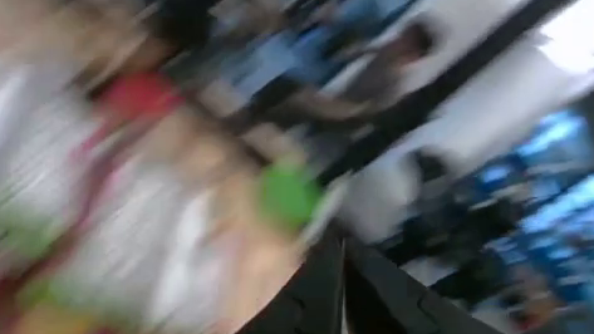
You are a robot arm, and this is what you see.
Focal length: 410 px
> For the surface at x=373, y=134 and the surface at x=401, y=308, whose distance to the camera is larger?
The surface at x=373, y=134.
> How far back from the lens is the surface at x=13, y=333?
Approximately 28.1 cm.
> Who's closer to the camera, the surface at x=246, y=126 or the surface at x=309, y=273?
The surface at x=309, y=273.
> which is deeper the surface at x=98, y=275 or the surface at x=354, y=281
The surface at x=98, y=275.
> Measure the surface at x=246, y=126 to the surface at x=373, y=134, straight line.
Approximately 23.1 cm.
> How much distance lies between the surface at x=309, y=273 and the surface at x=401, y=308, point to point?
Approximately 2.1 cm.
